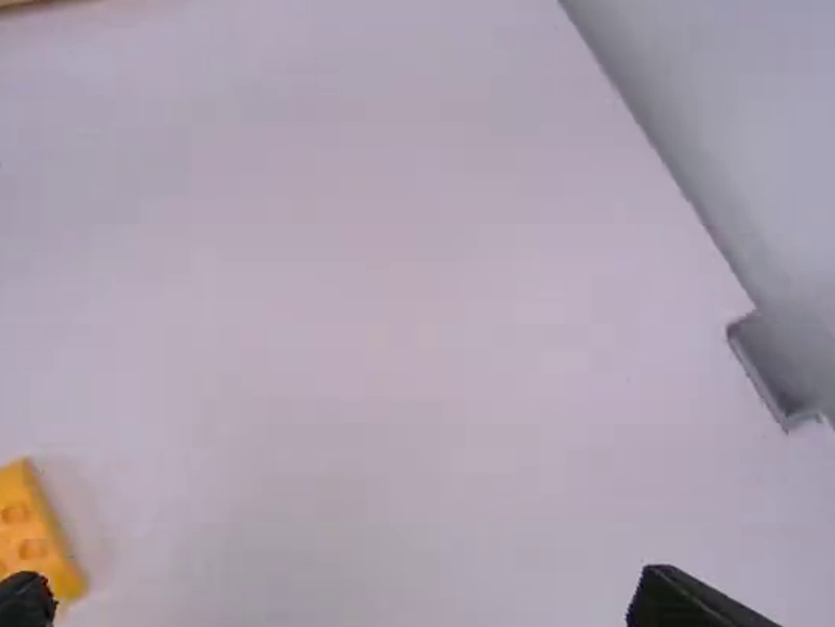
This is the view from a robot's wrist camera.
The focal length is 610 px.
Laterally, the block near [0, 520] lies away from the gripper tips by 13.5 cm to the left.
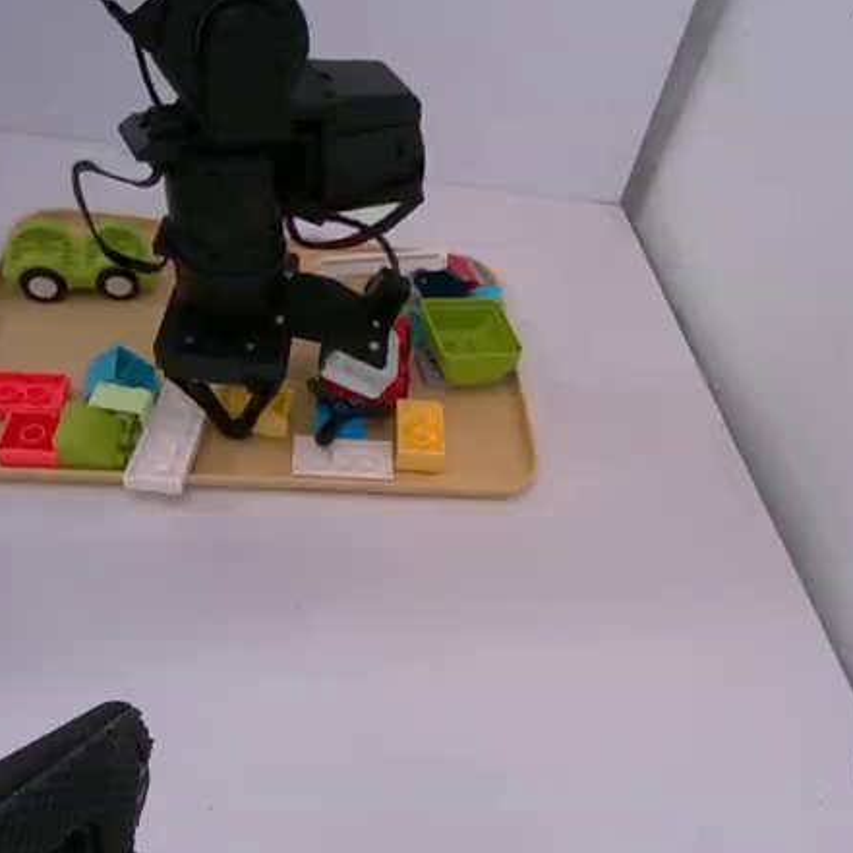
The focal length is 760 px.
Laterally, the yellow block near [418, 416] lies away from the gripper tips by 6.5 cm to the left.
